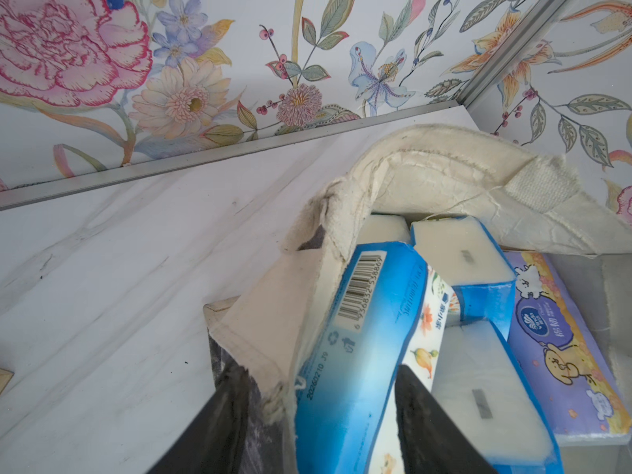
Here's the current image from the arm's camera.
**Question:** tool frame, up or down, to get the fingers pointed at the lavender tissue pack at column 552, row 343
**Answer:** down

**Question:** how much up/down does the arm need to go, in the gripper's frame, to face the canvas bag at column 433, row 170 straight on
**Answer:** up 3.3 cm

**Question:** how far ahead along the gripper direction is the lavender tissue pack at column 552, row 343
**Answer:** 8.6 cm

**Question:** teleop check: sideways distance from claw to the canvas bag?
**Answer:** right 8.7 cm

